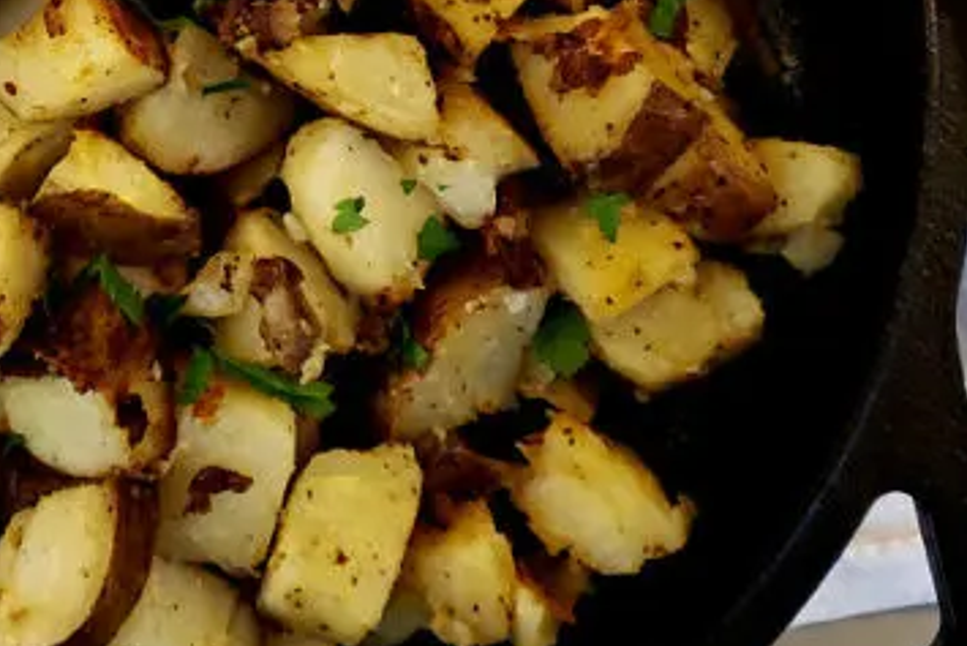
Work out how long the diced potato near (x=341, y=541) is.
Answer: Approx. 3.1 centimetres
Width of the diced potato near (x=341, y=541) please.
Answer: Approx. 1.9 centimetres
